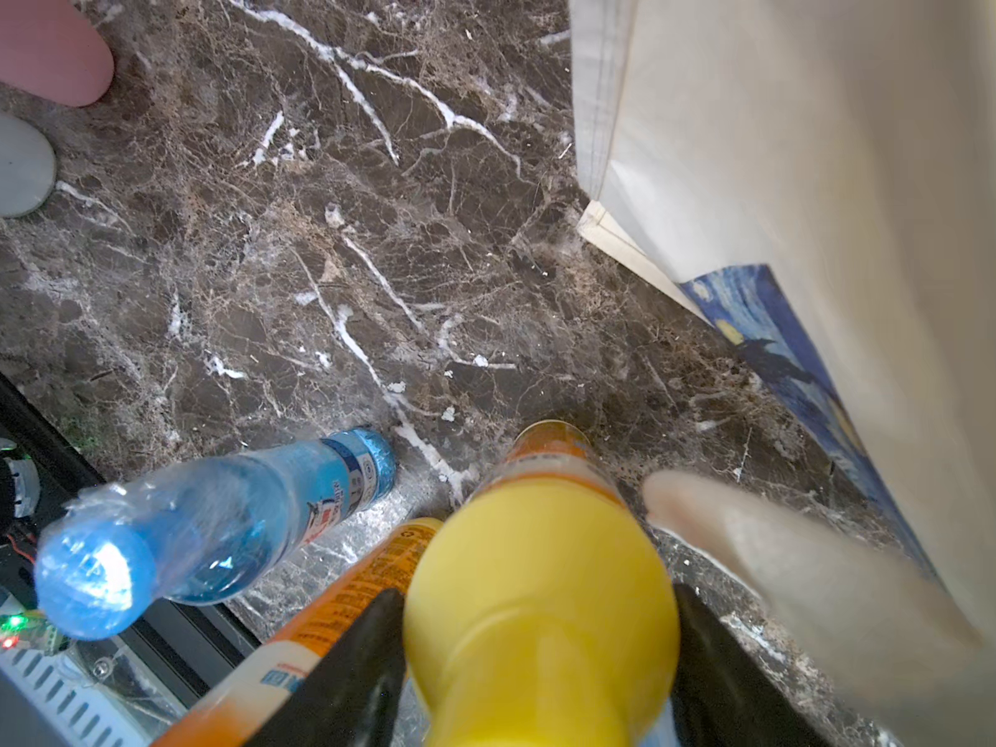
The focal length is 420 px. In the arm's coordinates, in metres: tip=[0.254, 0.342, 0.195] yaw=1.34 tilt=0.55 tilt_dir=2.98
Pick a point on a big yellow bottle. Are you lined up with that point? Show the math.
Big yellow bottle: pixel (541, 629)
Where the gripper would land: (546, 478)
Error right in the image: about 0.002 m
Error up in the image: about 0.009 m, ignoring height (the point only appears below the landing spot because of the viewpoint)
Image right, in the arm's axes = (cos(yaw), sin(yaw)) = (cos(1.34), sin(1.34)) = (0.229, 0.973)
Image up, in the arm's axes = (-sin(yaw), cos(yaw)) = (-0.973, 0.229)
Move = error right * image right + error up * image up = 0.002 * (0.229, 0.973) + 0.009 * (-0.973, 0.229) = (-0.008, 0.004) m
New position = tip + move = (0.254, 0.342) + (-0.008, 0.004) = (0.246, 0.346) m
Length of the move = sqrt((-0.008)^2 + 0.004^2) = 0.009 m
Lined up (within 0.02 m)? 0.009 < 0.02, so yes
